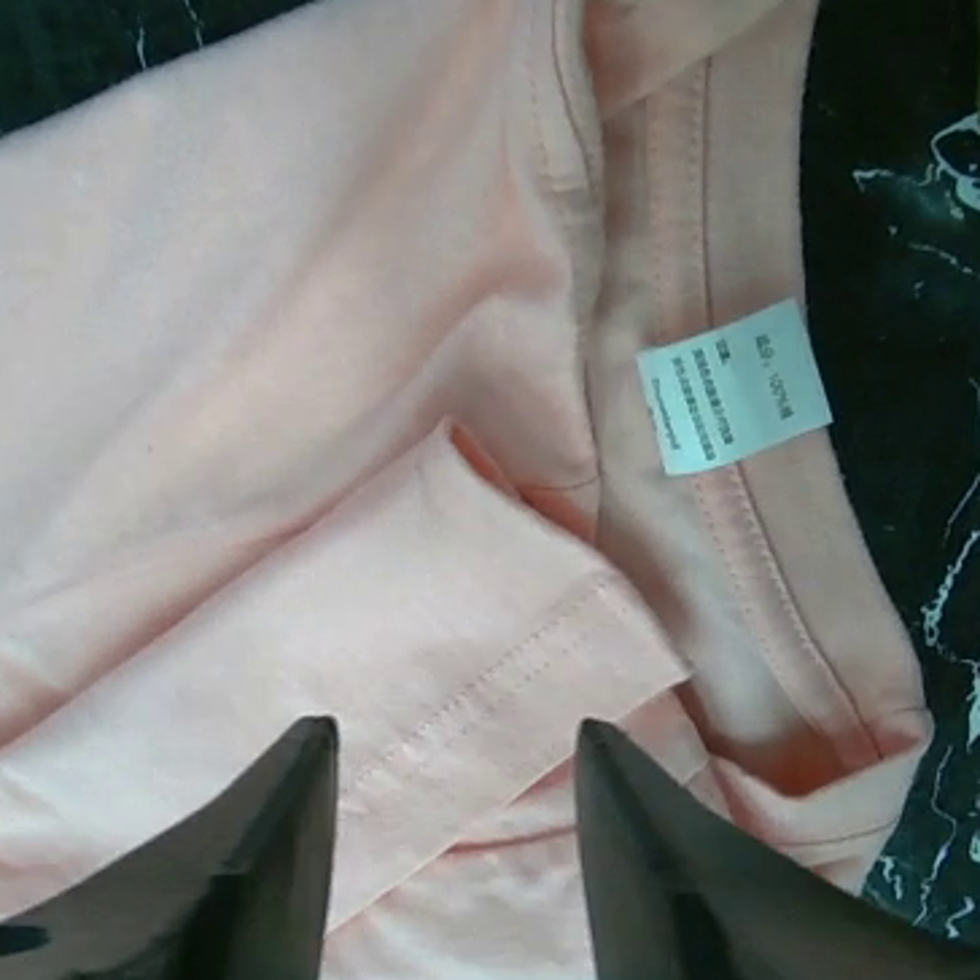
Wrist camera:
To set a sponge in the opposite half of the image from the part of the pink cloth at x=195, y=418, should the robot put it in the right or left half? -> Right
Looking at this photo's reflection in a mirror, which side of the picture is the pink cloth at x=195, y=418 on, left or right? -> Right
